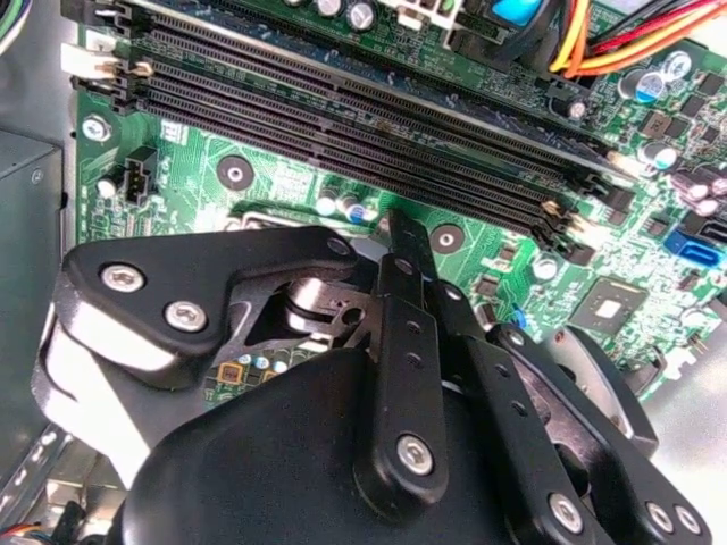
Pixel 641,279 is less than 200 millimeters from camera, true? Yep.
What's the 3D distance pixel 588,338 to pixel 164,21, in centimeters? 15.7 centimeters.
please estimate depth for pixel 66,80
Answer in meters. 0.140 meters.
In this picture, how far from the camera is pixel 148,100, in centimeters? 12.8 centimeters.
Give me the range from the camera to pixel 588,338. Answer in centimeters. 14.7 centimeters.
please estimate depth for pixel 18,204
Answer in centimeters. 13.7 centimeters.
